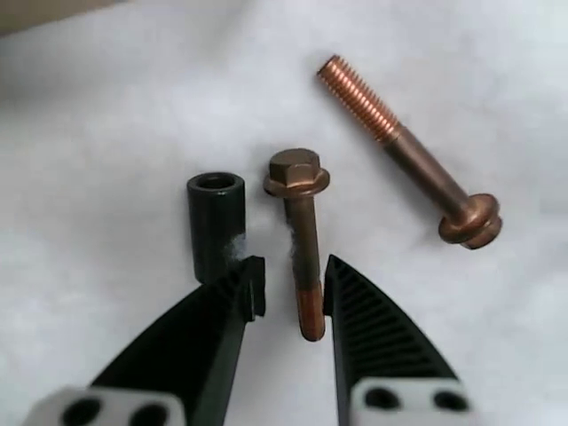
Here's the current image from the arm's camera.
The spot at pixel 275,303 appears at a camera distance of 15.6 centimetres.
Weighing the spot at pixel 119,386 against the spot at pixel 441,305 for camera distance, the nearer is the spot at pixel 119,386.
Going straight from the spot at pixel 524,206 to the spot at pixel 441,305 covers 4.7 centimetres.
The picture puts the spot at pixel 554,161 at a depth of 13.3 centimetres.
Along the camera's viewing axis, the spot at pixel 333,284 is 11.8 centimetres out.
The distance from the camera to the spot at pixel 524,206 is 14.0 centimetres.
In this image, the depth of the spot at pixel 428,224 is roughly 14.2 centimetres.
